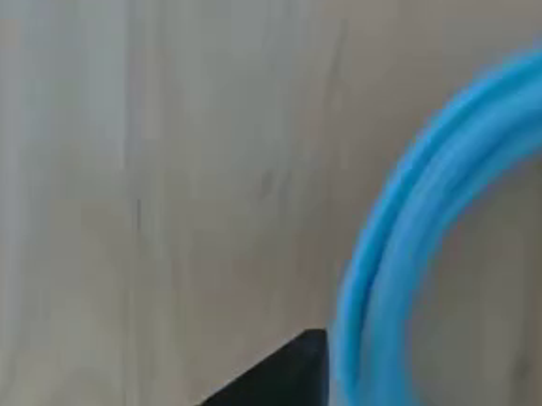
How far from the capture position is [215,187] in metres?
0.143

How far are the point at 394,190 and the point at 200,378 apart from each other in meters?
0.065

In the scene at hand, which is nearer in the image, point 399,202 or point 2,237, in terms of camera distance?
point 399,202

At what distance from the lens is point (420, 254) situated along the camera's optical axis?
12.2cm

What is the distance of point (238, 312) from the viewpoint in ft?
0.480

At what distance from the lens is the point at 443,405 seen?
14.3 centimetres

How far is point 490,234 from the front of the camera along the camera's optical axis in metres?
0.136

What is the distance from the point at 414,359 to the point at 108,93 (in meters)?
0.092

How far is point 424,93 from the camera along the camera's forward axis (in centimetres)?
13.4

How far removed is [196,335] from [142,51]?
6.5 cm

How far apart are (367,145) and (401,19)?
2.8cm

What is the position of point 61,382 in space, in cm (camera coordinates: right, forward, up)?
(-4.9, 15.4, -4.3)

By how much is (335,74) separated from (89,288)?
75 millimetres

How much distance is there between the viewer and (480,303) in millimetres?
138

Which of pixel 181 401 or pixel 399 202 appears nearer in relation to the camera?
pixel 399 202

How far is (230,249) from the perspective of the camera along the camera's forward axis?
0.473 ft

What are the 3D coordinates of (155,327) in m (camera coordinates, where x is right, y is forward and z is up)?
(-0.026, 0.149, -0.030)

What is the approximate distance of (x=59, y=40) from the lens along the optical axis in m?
0.142

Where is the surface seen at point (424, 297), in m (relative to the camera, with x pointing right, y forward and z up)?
(0.036, 0.140, -0.022)

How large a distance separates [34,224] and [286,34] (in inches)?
2.80

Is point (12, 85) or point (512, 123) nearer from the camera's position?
point (512, 123)
